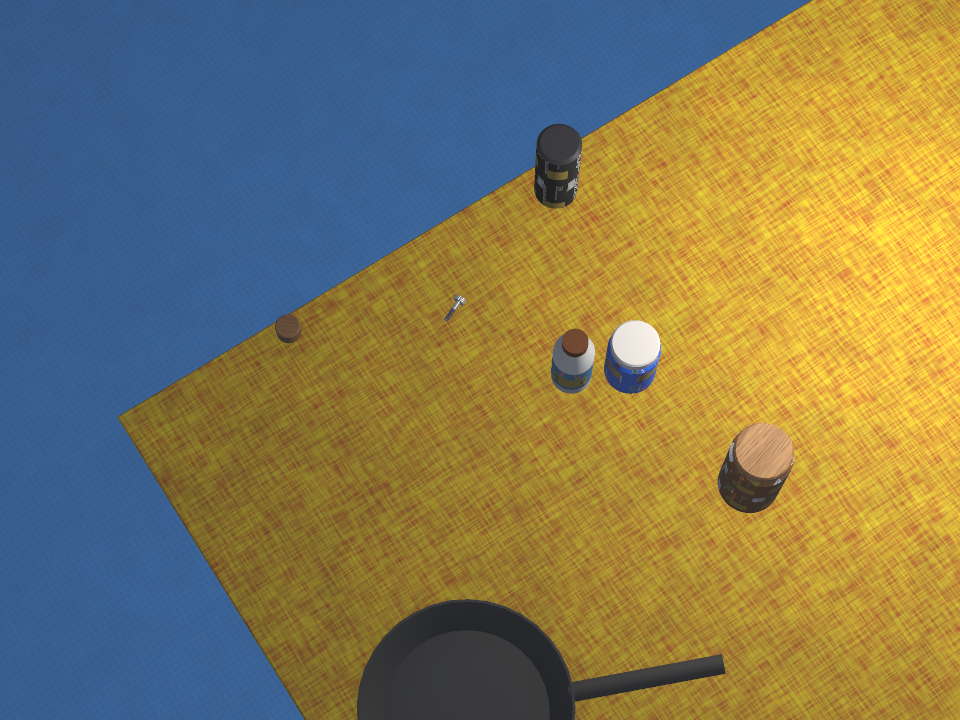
As far as I can tell, the can at [557, 165] is 224 cm from the camera.
The camera sees the bottle at [572, 361] at a depth of 219 cm.
The jar at [755, 467] has a depth from the camera of 211 cm.
In this image, the depth of the spot at pixel [750, 202] is roughly 236 cm.
Checking the spot at pixel [725, 237] against the spot at pixel [277, 685], the one with less depth is the spot at pixel [725, 237].
The range from the camera to the spot at pixel [673, 579] is 221 cm.
